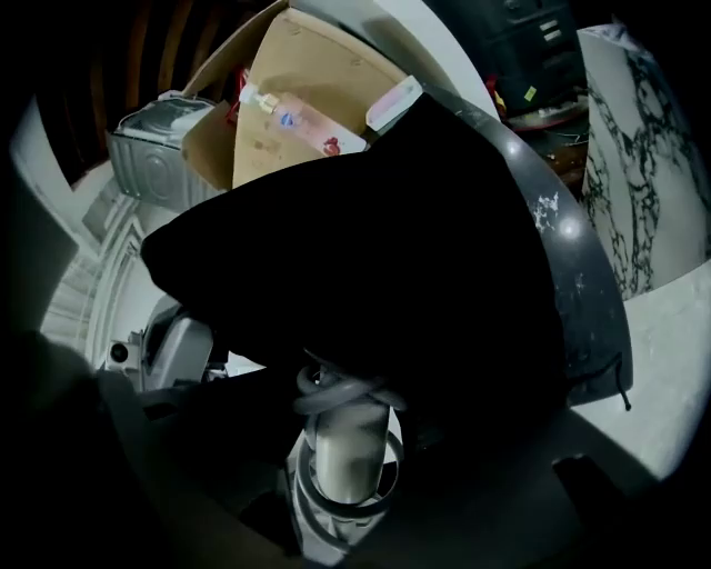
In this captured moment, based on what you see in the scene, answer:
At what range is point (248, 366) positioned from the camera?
5.724 ft

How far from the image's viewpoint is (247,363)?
1.749m

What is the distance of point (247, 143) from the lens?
295 mm

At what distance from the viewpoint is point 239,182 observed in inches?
16.07

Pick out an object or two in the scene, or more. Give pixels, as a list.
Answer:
- hair dryer (342, 439)
- black cloth bag (366, 221)

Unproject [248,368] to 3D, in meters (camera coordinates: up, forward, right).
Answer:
(-1.084, 1.724, -1.318)

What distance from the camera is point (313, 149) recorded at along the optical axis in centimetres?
35.0

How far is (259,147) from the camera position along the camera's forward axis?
312 millimetres

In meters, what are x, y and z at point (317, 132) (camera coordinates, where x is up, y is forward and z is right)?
(0.280, 0.253, -0.072)

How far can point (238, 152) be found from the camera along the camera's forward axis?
1.025ft

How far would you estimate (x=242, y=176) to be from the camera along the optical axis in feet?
1.269
